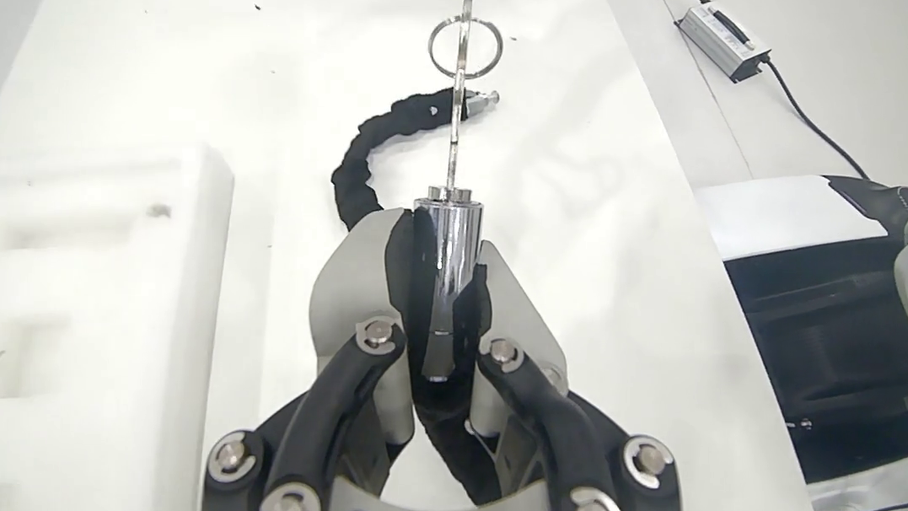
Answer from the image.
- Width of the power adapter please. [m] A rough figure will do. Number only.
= 0.14
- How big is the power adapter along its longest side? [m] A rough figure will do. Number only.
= 0.29
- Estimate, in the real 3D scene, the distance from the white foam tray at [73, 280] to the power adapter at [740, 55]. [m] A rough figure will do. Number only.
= 1.55
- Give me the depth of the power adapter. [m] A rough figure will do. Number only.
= 1.15
